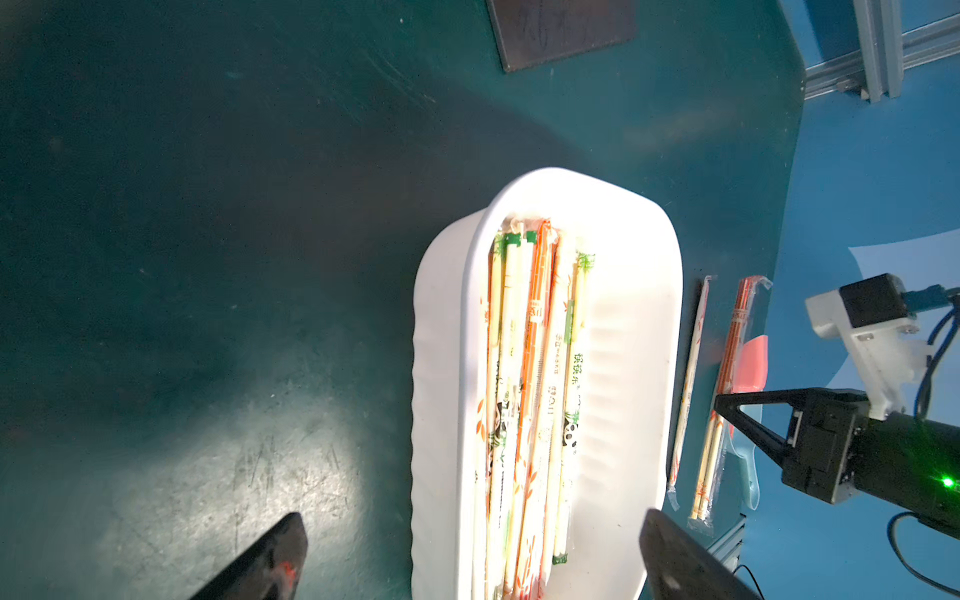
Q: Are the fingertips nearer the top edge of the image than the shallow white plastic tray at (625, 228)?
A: no
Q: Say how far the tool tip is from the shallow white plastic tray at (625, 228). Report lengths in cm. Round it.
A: 15cm
